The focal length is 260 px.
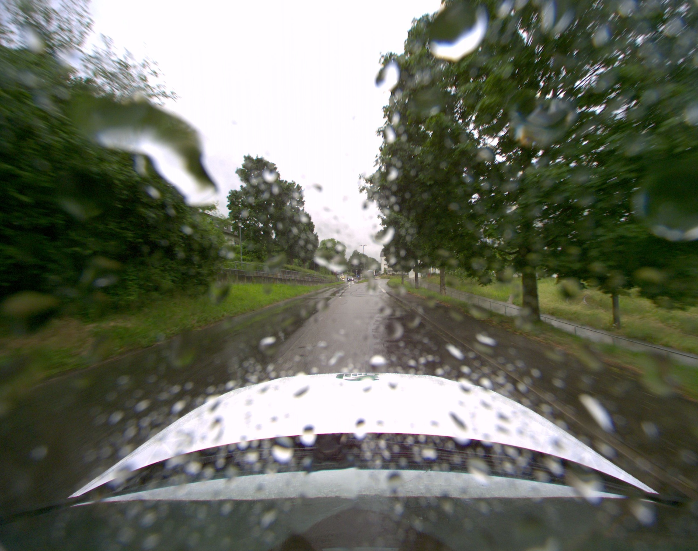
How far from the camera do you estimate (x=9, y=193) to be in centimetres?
430

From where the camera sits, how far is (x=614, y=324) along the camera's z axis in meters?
15.9

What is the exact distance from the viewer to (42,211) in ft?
16.0

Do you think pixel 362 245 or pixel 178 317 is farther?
pixel 362 245

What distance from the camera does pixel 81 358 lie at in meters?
4.74

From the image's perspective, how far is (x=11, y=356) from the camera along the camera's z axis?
4.05 m

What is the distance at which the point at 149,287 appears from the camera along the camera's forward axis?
7.90 metres

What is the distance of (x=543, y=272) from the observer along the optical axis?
17.6 feet

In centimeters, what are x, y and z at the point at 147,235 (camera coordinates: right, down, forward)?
(-662, -120, 837)

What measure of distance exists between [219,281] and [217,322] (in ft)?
22.4

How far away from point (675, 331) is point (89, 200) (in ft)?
79.0

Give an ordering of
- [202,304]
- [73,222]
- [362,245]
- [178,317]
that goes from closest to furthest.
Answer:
[73,222] < [178,317] < [202,304] < [362,245]

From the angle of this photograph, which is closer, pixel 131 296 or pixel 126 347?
pixel 126 347

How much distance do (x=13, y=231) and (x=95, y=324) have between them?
232cm

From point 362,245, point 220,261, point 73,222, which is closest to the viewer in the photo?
point 73,222

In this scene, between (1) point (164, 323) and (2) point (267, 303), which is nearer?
(1) point (164, 323)

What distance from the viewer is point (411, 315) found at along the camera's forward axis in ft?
30.6

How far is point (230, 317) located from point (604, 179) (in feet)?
36.0

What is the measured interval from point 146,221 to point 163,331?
3.45m

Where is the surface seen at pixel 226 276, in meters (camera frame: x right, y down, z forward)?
(-7.63, 0.17, 15.69)

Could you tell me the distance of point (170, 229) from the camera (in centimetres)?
831

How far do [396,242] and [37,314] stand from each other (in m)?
22.7

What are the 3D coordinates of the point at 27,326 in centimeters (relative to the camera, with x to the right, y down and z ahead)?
(-629, 99, 502)
